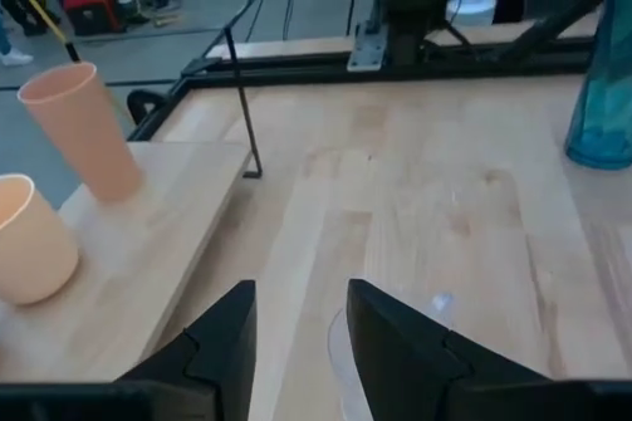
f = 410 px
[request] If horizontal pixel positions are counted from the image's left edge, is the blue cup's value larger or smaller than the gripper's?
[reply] larger
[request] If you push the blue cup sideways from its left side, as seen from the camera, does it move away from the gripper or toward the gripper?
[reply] away from the gripper
